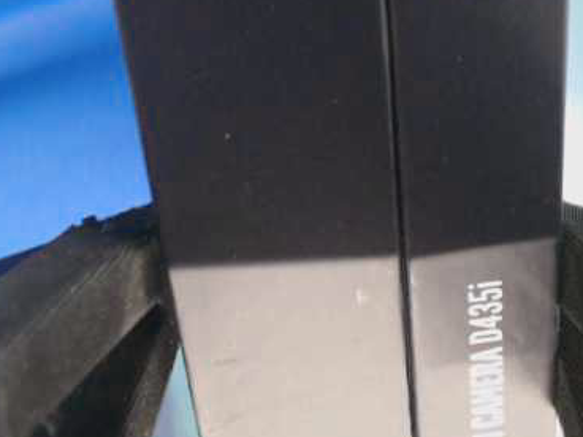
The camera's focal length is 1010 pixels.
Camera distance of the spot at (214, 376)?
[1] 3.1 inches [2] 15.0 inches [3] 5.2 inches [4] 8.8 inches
[3]
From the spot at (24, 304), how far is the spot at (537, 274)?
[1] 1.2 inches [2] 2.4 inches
[2]
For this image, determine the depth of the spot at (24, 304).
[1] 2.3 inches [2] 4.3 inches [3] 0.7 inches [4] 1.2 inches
[2]
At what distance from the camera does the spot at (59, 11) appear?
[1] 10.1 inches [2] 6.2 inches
[1]
